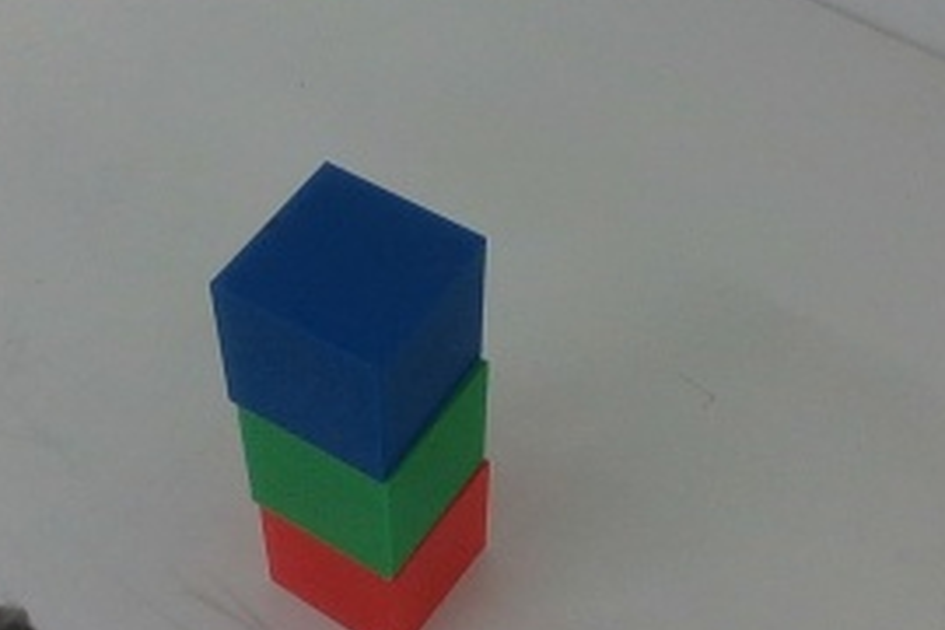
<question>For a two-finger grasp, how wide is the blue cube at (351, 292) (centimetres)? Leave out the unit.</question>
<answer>6.7</answer>
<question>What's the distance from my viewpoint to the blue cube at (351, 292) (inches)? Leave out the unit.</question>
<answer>15.3</answer>
